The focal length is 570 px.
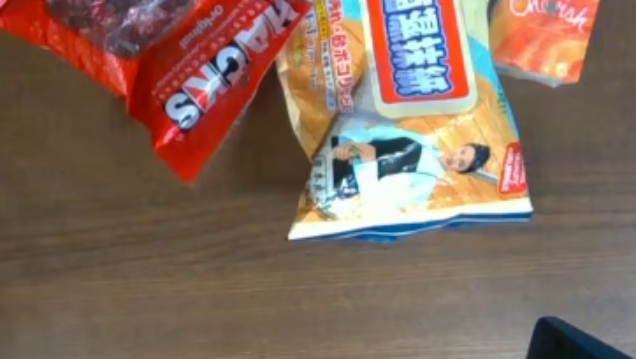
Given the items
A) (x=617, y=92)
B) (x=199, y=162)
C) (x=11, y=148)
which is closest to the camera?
(x=199, y=162)

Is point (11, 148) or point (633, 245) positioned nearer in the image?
point (11, 148)

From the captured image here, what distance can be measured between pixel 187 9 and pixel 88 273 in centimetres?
16.3

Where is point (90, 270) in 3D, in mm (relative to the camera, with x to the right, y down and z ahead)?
(-134, 53, 325)

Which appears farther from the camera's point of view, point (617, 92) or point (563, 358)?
point (617, 92)

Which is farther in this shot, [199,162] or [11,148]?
[11,148]

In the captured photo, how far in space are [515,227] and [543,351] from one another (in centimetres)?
26.3

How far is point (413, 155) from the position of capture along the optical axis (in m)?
0.290

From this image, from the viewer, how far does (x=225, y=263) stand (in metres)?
0.333

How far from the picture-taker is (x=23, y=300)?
322mm

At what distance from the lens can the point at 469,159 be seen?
11.67 inches

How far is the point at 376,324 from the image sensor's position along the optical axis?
344mm

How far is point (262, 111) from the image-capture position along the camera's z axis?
330 millimetres

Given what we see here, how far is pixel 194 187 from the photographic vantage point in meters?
0.328

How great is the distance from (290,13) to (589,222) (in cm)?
21.1

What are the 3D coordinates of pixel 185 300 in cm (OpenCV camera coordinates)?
(-7.9, 7.1, 33.2)

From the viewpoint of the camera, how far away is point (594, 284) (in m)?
0.354

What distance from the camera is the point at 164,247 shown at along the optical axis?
32.9 centimetres

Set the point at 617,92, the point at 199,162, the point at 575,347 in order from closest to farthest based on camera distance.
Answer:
the point at 575,347, the point at 199,162, the point at 617,92

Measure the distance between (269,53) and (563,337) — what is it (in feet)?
0.740

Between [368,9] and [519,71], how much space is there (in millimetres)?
91

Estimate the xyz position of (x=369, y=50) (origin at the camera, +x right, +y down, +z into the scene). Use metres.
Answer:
(0.026, -0.067, 0.296)

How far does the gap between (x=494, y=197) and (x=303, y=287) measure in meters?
0.118
